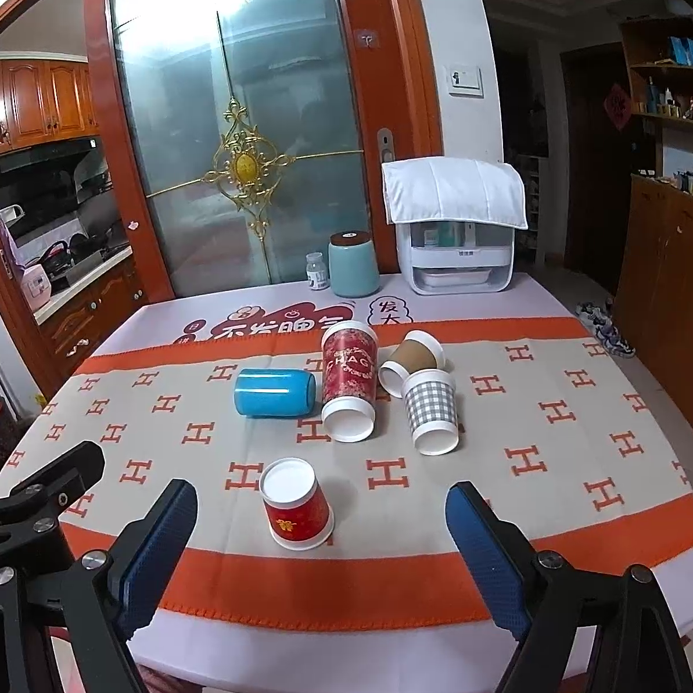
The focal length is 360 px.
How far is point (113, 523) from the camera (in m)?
0.392
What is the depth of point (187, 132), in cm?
70.8
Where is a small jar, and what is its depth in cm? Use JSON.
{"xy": [316, 271], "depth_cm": 83.5}
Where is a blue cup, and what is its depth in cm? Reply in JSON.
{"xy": [262, 391], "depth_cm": 48.1}
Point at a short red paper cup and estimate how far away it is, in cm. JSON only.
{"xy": [300, 515], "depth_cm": 32.0}
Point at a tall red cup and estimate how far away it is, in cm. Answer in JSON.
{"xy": [349, 344], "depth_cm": 49.2}
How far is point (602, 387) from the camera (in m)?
0.448
